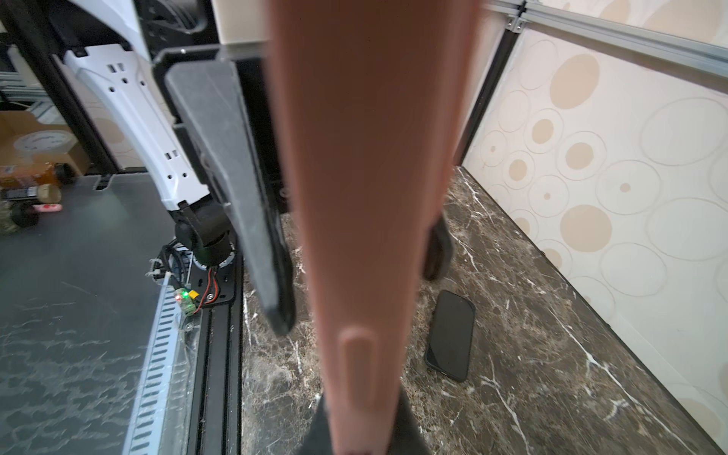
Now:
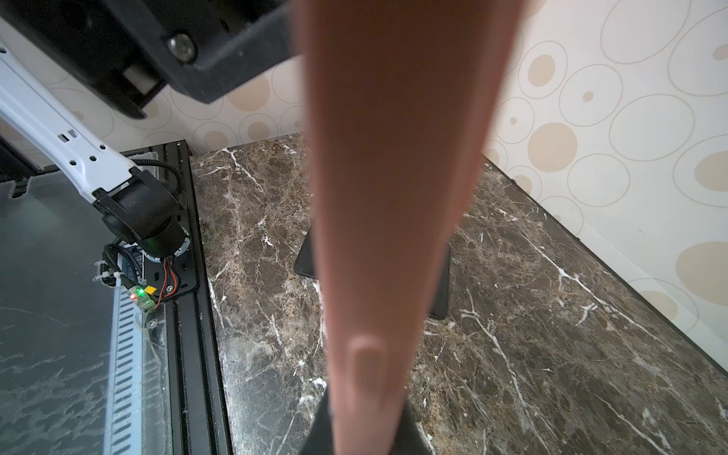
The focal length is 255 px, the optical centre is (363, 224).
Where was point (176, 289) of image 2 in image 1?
[215, 298]
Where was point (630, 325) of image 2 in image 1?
[666, 433]
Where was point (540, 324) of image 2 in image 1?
[564, 410]
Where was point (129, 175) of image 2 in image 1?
[207, 192]
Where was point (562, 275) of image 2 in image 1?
[590, 361]
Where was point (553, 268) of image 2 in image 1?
[580, 351]
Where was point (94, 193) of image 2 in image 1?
[179, 204]
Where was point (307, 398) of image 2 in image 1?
hidden
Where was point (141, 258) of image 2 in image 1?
[188, 263]
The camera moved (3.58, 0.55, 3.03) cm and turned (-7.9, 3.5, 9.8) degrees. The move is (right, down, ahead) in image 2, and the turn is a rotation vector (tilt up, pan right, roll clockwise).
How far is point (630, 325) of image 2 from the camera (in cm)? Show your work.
Match in image 1: (666, 433)
Lens distortion: small, but non-square pixels can throw off triangulation
Depth ≈ 44.8 cm
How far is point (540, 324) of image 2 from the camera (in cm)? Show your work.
Match in image 1: (564, 410)
Lens distortion: small, but non-square pixels can throw off triangulation
Depth ≈ 43.4 cm
